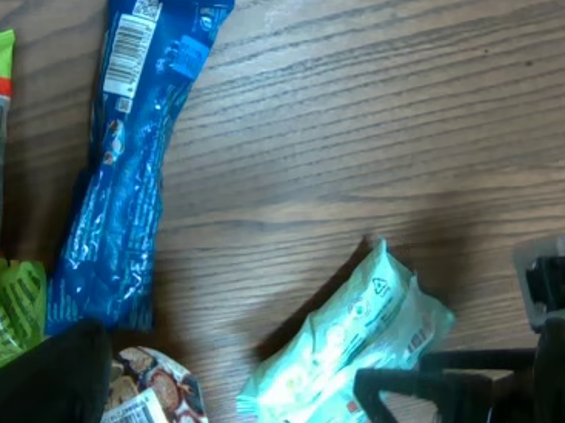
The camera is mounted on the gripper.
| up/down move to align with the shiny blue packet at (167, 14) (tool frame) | up by 3 centimetres |
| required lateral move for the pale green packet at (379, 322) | right |
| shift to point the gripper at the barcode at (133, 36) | left by 8 centimetres and up by 3 centimetres |
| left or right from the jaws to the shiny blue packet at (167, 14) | left |
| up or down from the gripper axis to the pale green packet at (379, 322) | down |
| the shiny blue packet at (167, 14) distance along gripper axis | 17 centimetres |
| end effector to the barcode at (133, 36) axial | 16 centimetres |
